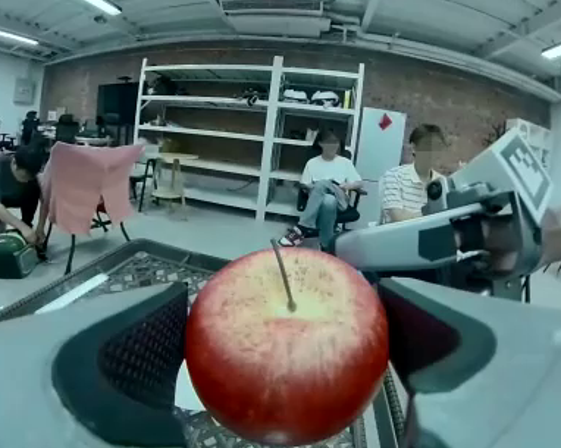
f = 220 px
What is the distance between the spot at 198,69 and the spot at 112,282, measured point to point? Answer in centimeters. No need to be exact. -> 303 centimeters
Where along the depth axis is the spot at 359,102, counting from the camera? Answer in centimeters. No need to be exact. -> 219 centimeters
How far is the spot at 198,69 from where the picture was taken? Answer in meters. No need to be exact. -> 2.41 meters
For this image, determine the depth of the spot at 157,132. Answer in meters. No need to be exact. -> 2.92 meters
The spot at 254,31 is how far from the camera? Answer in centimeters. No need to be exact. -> 245 centimeters
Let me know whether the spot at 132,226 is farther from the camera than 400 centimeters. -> No
